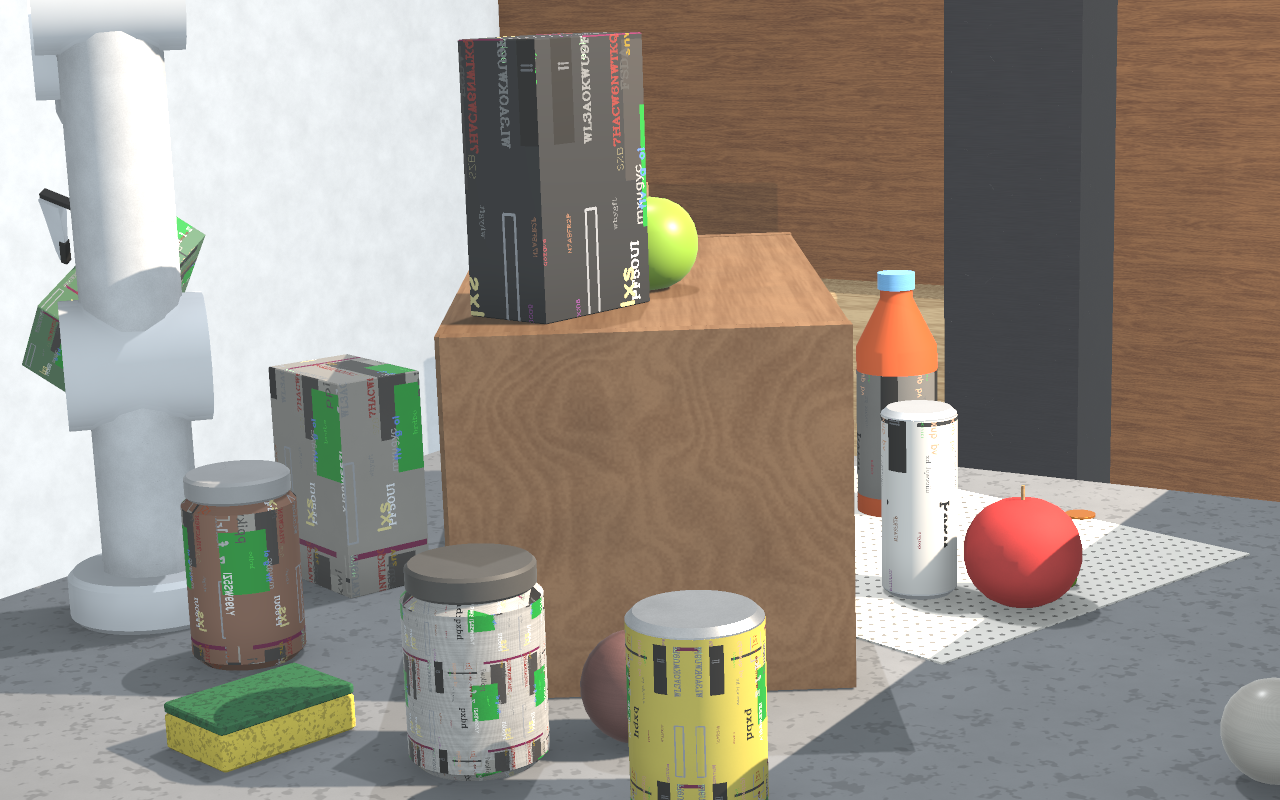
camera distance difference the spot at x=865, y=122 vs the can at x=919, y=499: 2.90 meters
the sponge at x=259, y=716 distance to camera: 1.16 meters
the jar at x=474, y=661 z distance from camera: 1.11 meters
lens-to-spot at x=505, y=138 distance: 1.23 meters
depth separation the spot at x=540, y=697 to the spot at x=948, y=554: 0.28 meters
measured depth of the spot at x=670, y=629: 1.03 meters
